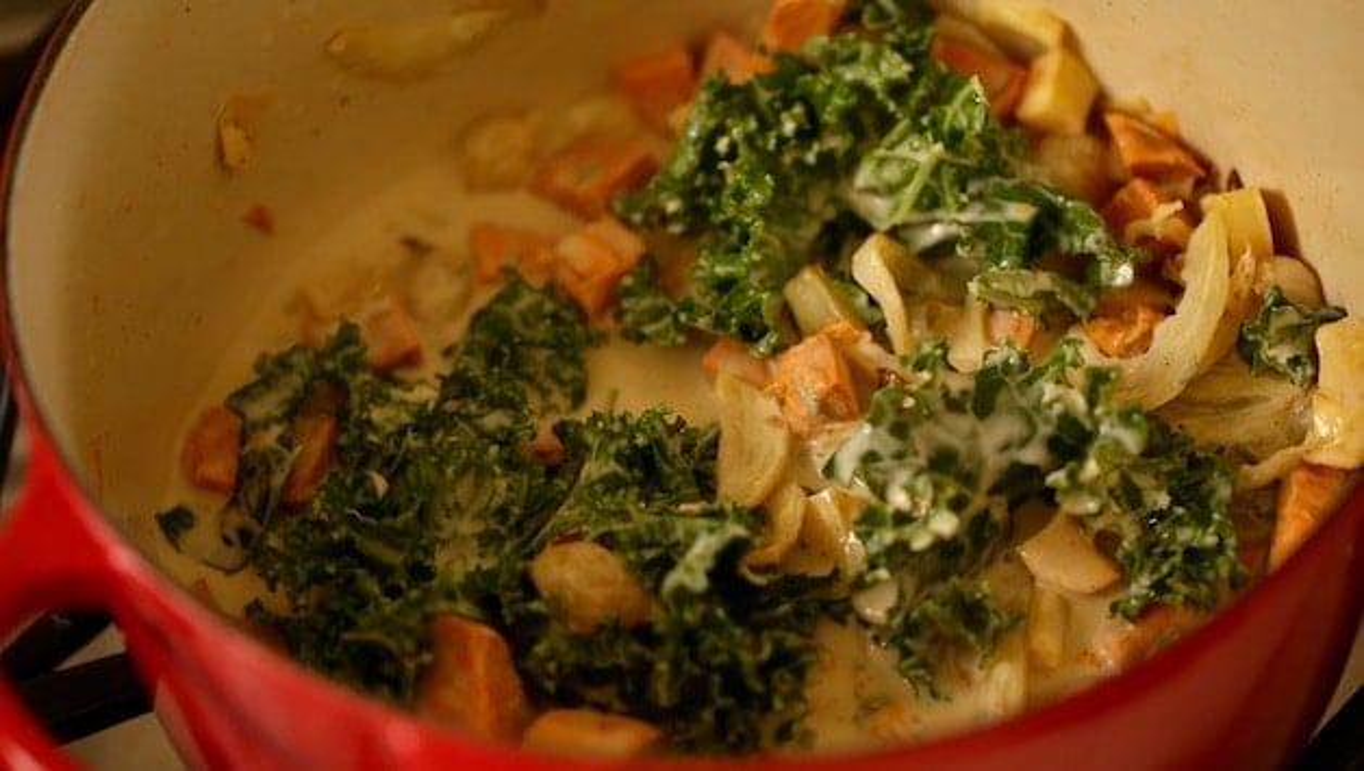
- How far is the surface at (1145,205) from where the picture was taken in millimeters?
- 571 mm
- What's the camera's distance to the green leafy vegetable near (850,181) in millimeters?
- 579 mm
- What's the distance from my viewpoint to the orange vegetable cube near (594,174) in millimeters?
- 606 mm
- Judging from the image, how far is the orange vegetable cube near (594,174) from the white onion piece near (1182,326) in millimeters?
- 137 mm
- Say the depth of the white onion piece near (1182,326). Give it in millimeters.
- 539 mm
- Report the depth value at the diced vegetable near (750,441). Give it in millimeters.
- 542 mm
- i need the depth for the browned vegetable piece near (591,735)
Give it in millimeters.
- 477 mm
